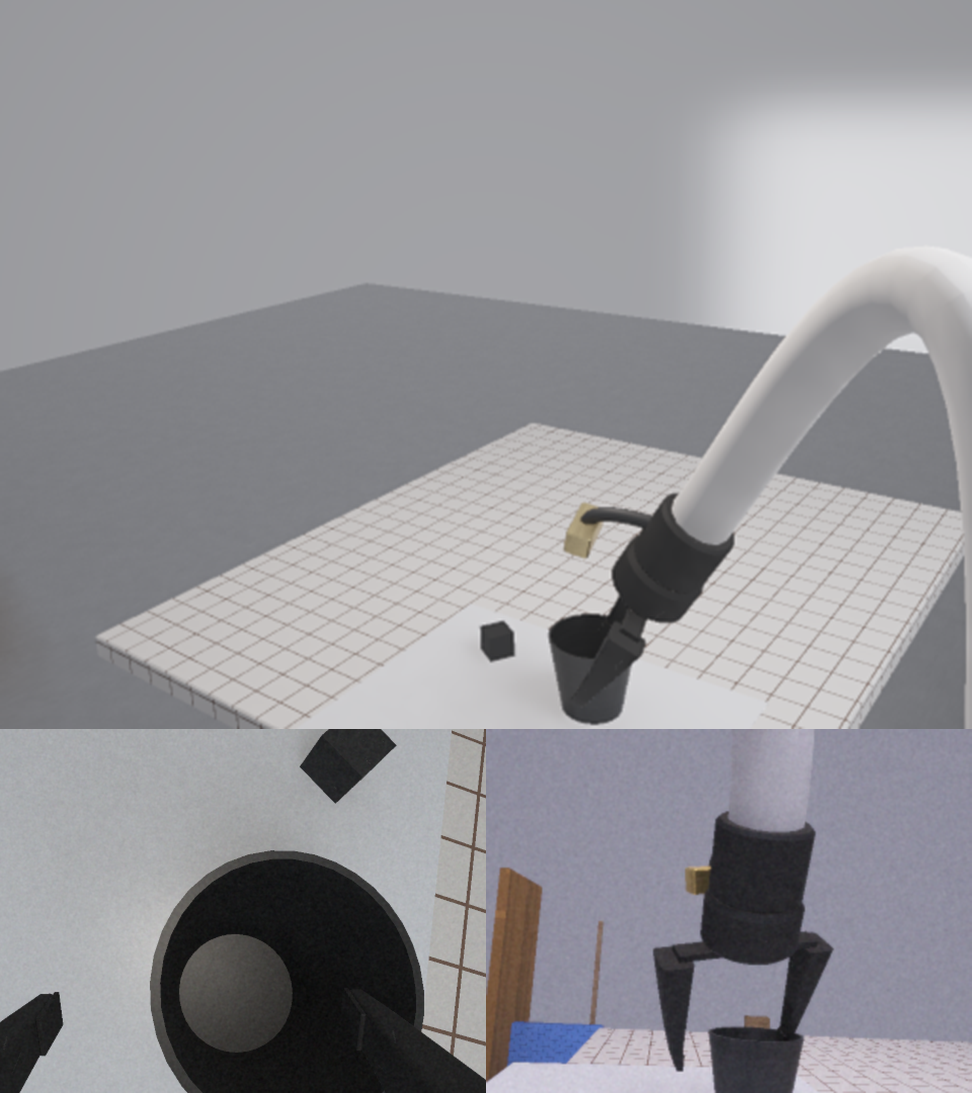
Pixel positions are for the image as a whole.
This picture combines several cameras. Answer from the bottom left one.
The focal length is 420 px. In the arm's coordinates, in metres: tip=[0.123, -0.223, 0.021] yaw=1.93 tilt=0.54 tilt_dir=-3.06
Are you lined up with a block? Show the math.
Block: pixel (345, 758)
Spot straight below the gripper: (183, 1004)
Gap right in the image ≈ 0.080 m
Gap up in the image ≈ 0.122 m
Image right, in the arm's axes = (cos(yaw), sin(yaw)) = (cos(1.93), sin(1.93)) = (-0.352, 0.936)
Image up, in the arm's axes = (-sin(yaw), cos(yaw)) = (-0.936, -0.352)
Move = gap right × image right + gap up × image up = 0.080 × (-0.352, 0.936) + 0.122 × (-0.936, -0.352) = (-0.142, 0.032) m
Target = tip + move = (0.123, -0.223) + (-0.142, 0.032) = (-0.019, -0.191) m
Distance to move = √((-0.142)² + 0.032²) = 0.146 m
Lined up (within 0.02 m)? 0.146 ≥ 0.02, so no
